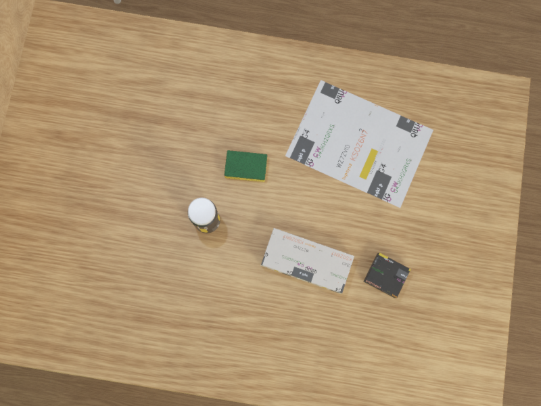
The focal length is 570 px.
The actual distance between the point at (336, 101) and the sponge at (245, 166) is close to 0.28 metres.
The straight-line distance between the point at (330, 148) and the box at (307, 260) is 0.28 metres.
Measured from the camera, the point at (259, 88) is 1.39 metres away.
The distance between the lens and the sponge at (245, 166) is 1.33 metres.
